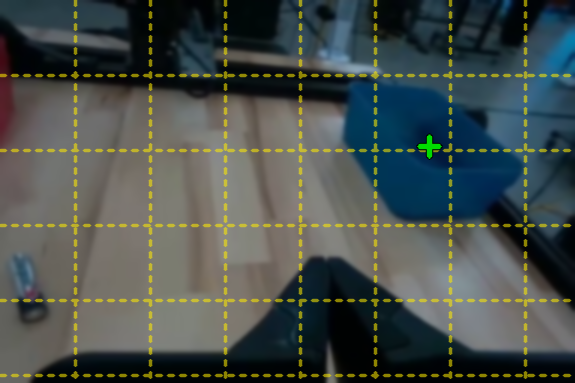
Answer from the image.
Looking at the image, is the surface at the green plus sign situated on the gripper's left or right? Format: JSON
{"estimate": "right"}

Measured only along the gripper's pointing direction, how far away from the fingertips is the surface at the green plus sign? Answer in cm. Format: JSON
{"estimate_cm": 38.7}

